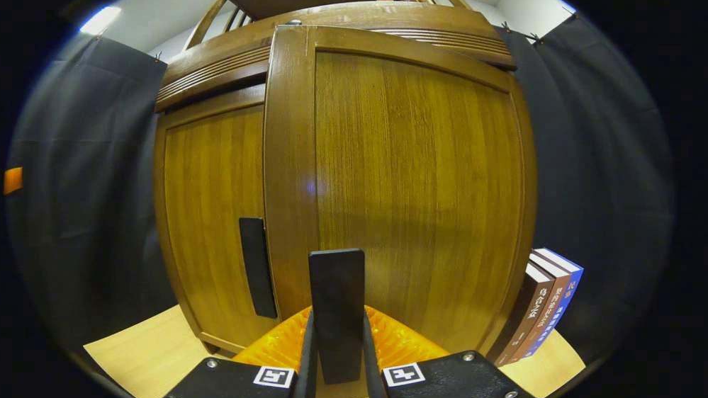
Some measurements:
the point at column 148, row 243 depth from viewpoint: 66.7 cm
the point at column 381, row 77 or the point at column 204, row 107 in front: the point at column 381, row 77
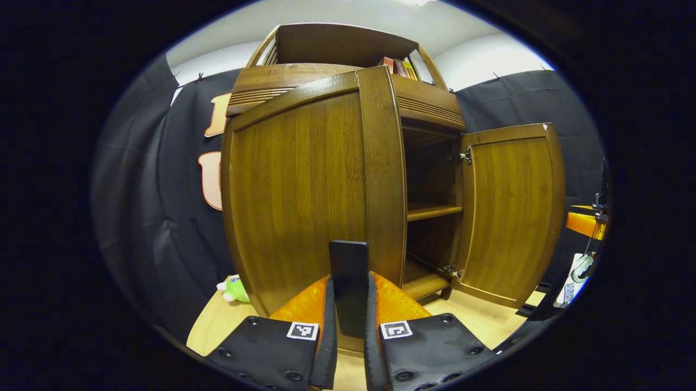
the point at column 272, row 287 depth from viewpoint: 21.7 cm
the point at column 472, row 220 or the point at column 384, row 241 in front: the point at column 384, row 241
